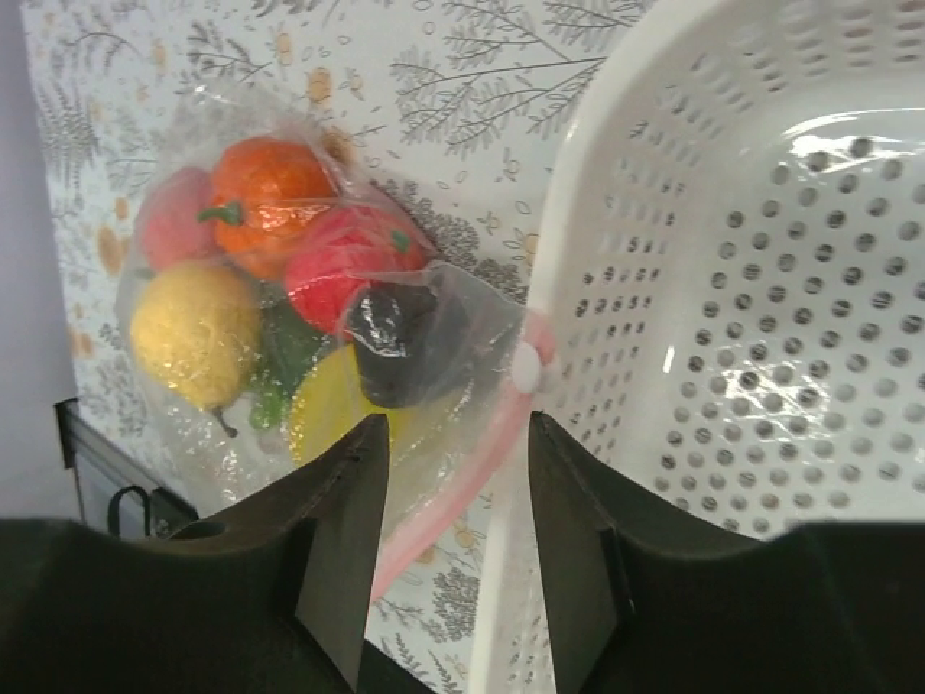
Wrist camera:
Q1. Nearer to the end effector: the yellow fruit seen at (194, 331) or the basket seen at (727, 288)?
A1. The basket

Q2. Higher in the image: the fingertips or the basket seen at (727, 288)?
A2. The basket seen at (727, 288)

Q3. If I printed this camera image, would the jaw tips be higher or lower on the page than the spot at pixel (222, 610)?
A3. Higher

